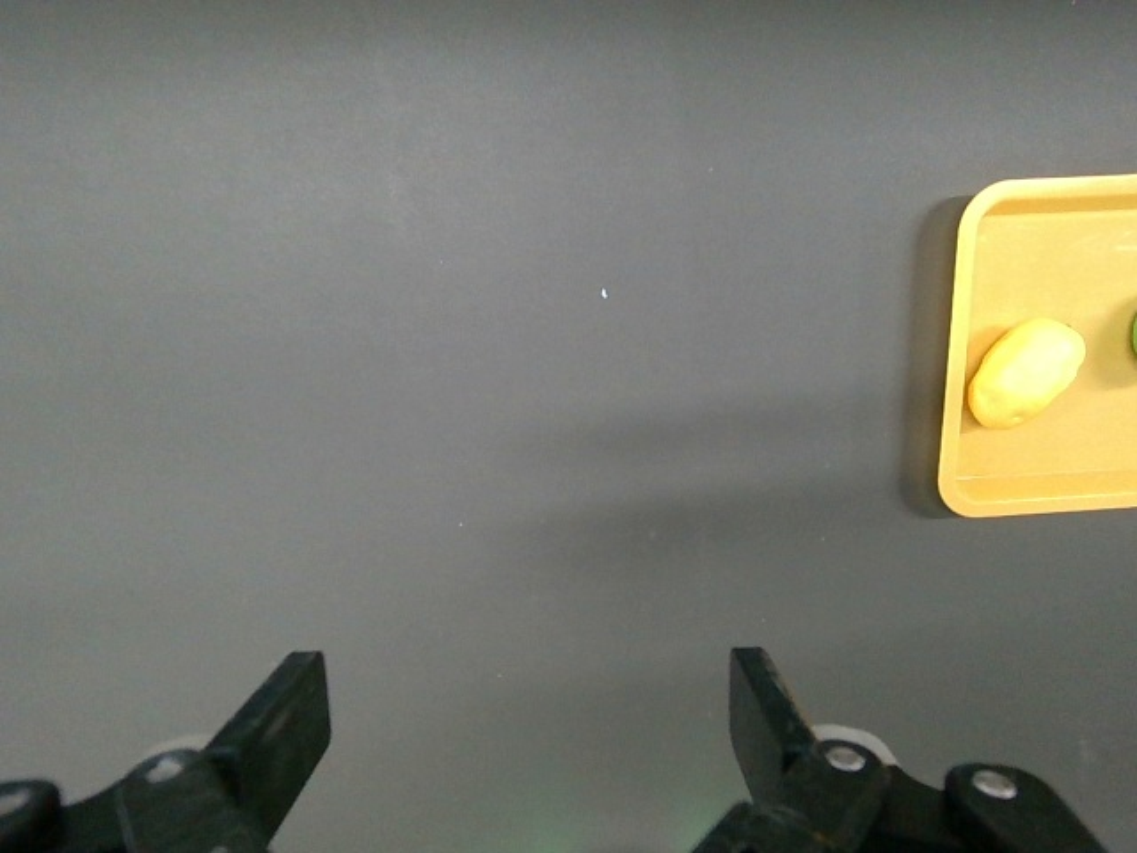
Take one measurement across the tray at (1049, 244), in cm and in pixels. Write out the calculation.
Real size ≈ 26.7 cm
Opposite edges: (1037, 180), (1037, 512)
Size in pixels = 512 − 180 = 332 px
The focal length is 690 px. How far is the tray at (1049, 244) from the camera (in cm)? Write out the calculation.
Depth = focal length × real size / size in pixels = 690 × 26.7 / 332 = 55.5 cm
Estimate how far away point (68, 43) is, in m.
0.477
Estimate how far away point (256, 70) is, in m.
0.487
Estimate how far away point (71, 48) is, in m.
0.478
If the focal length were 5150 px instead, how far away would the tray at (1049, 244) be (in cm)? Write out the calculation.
Depth = focal length × real size / size in pixels = 5150 × 26.7 / 332 = 414.2 cm
